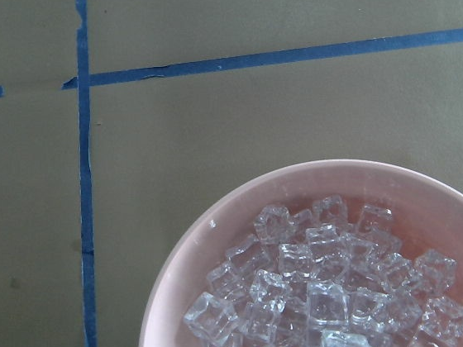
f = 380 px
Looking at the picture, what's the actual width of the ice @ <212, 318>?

2.9 centimetres

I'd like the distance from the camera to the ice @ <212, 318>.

23.8 centimetres

